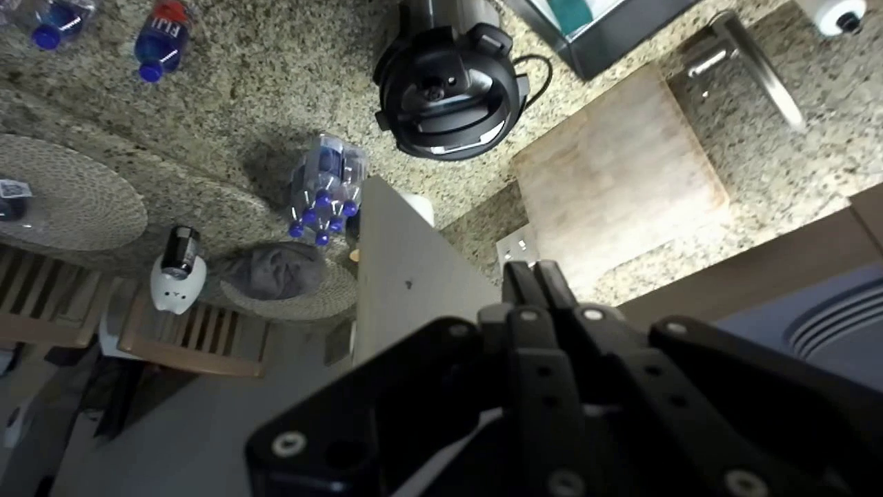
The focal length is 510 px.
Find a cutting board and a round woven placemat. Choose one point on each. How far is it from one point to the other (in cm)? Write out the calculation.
Cutting board: pixel (621, 185), depth ~ 100.5 cm
Round woven placemat: pixel (87, 212), depth ~ 110.3 cm
Difference in the image plane ~ 112.9 cm
Depth difference = 110.3 - 100.5 = 9.8 cm
Distance = sqrt(difference in the image plane**2 + depth difference**2) = sqrt(112.9**2 + 9.8**2) = 113.3 cm
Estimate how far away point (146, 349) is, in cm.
152.2
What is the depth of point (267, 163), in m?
1.174
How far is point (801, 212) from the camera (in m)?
0.807
